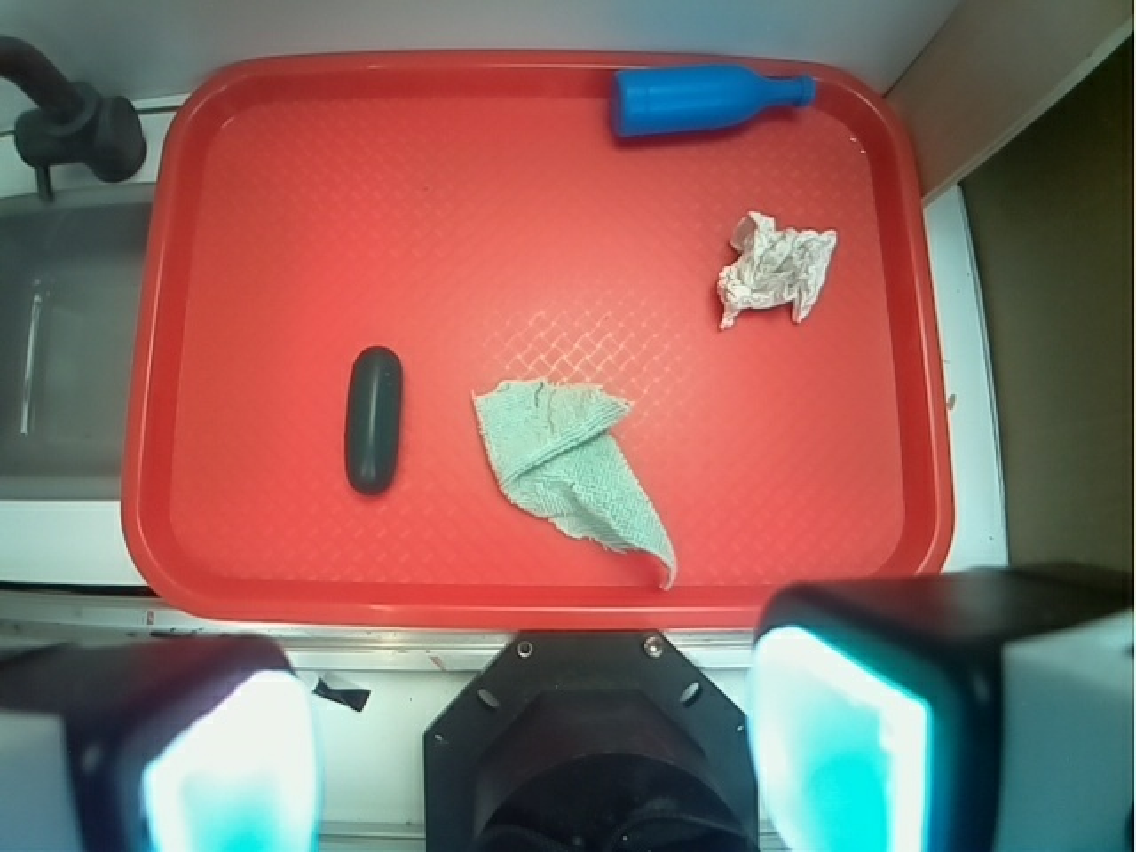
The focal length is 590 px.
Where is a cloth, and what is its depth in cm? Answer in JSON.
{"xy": [572, 465], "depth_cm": 28.3}
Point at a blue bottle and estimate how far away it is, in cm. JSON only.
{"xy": [703, 102], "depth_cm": 30.1}
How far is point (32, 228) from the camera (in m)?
0.318
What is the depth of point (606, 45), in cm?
31.6
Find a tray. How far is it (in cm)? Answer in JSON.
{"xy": [531, 561], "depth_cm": 29.3}
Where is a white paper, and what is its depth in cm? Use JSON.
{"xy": [778, 265], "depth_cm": 28.5}
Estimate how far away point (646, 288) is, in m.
0.310
